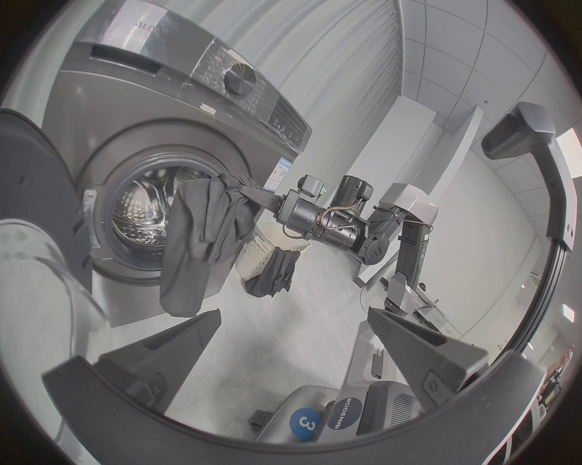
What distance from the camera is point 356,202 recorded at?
0.813 feet

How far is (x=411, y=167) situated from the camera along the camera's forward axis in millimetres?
2074

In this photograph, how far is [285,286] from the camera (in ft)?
2.962

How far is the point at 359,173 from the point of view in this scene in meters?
2.349

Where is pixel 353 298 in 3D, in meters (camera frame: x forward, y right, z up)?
(1.518, 0.664, -0.721)

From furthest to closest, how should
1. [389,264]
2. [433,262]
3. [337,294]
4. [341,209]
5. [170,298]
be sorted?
1. [433,262]
2. [389,264]
3. [337,294]
4. [170,298]
5. [341,209]

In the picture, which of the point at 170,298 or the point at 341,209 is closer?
the point at 341,209

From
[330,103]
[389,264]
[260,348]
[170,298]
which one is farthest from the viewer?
[389,264]

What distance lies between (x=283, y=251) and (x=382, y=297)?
2066mm

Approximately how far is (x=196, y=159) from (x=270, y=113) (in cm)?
18.7

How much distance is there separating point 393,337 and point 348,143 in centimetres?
219.6

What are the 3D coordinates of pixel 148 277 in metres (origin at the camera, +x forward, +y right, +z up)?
(0.337, -0.401, -0.130)

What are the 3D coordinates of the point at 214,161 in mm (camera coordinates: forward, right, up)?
(306, -167, 153)

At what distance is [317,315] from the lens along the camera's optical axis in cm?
102.1

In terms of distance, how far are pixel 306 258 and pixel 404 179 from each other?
6.875 feet

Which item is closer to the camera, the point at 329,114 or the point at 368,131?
the point at 329,114

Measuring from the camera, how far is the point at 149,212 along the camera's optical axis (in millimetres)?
483

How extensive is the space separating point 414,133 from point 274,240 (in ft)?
9.032

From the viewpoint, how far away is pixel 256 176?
414 millimetres

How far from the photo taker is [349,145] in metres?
1.837

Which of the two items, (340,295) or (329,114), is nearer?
(329,114)

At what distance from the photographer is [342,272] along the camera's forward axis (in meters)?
1.923

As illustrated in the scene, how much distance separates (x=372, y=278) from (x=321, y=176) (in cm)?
146.9
